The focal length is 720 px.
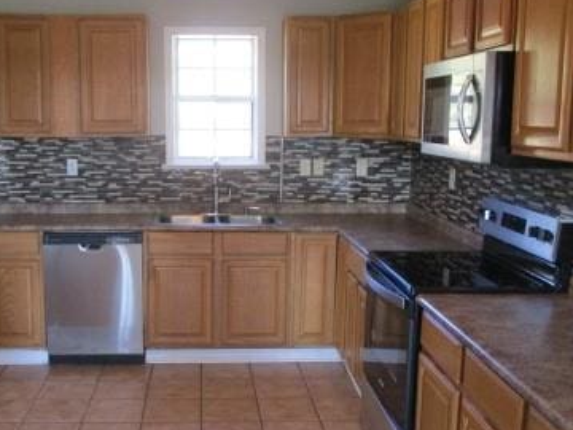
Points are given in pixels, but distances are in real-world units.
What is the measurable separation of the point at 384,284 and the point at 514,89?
939 millimetres

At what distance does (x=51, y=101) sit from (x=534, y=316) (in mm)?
3062

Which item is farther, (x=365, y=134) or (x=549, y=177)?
(x=365, y=134)

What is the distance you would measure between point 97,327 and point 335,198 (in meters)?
1.78

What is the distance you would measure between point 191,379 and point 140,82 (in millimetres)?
1816

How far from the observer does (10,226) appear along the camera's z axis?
408cm

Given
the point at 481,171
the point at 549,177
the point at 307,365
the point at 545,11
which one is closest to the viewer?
the point at 545,11

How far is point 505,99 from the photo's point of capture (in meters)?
2.67

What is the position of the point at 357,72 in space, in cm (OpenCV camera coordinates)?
(42, -87, 445)

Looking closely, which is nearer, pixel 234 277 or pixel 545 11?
pixel 545 11

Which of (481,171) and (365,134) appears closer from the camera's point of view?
(481,171)

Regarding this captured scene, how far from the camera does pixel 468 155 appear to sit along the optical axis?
285cm

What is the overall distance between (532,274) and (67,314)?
2.65m

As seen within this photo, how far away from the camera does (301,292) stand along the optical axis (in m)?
4.36

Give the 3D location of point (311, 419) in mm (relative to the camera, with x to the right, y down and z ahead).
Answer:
(122, 1038, 3633)

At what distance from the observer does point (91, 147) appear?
15.1ft

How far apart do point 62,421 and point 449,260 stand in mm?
2039

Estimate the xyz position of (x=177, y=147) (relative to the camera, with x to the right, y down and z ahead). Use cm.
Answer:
(-73, -45, 474)

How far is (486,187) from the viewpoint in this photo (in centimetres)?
364

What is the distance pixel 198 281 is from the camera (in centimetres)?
428

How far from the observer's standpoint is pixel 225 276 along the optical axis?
428cm

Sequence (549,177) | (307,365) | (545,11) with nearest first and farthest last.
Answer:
(545,11), (549,177), (307,365)

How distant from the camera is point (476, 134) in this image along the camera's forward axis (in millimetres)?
2771
